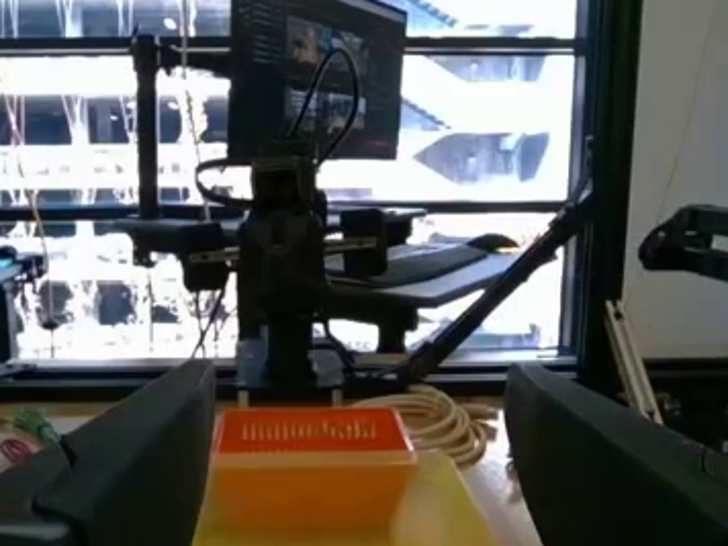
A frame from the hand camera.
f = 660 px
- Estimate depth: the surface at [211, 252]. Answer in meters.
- 0.606 meters
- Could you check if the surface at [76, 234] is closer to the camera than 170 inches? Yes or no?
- yes
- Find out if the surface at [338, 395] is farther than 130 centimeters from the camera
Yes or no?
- no
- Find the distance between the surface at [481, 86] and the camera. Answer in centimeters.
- 321.1 centimeters
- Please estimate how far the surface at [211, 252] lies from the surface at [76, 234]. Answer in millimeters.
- 2781 millimeters
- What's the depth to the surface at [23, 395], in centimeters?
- 73.5 centimeters
